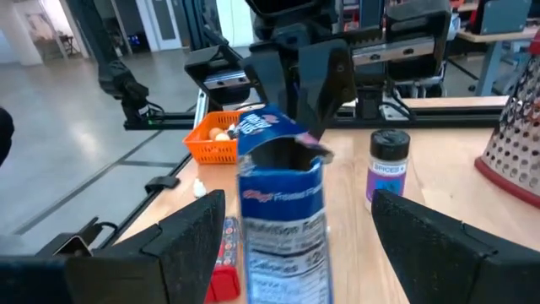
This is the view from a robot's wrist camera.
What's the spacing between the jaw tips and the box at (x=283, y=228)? ~0.016 m
